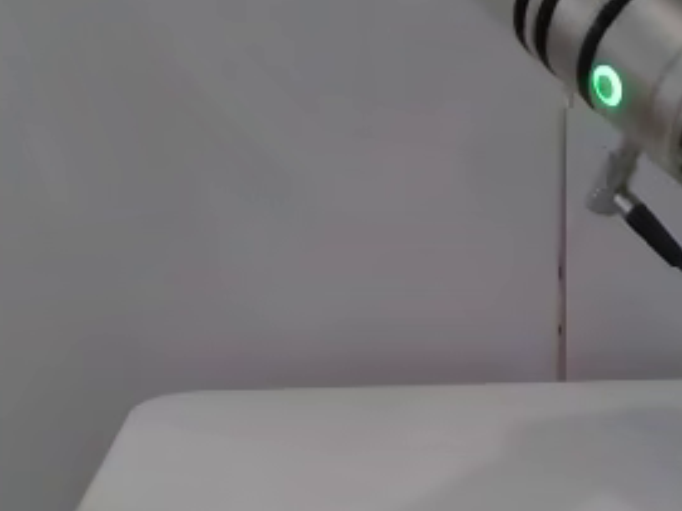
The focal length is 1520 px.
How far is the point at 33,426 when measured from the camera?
0.825m

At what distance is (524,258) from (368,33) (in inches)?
5.68

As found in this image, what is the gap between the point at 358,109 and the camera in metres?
0.766

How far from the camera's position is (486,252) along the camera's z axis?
79.1 cm

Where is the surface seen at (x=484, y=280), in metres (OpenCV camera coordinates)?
(0.075, 0.014, 0.797)

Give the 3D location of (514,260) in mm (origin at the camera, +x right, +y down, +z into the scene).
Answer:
(90, 3, 793)

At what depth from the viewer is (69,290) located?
0.800 meters

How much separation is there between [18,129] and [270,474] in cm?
22.0

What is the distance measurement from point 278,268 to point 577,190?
160mm

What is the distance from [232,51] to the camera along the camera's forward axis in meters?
0.758

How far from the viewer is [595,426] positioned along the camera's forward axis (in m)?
0.742

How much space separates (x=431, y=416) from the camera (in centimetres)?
75.8

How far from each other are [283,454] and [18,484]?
0.189m

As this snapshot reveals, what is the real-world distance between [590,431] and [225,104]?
0.242 meters

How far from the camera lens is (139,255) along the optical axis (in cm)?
79.3

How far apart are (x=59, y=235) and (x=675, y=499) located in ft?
1.101

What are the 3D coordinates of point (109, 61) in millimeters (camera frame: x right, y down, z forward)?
(-113, -96, 761)

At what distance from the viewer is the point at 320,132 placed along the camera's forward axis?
0.770 metres
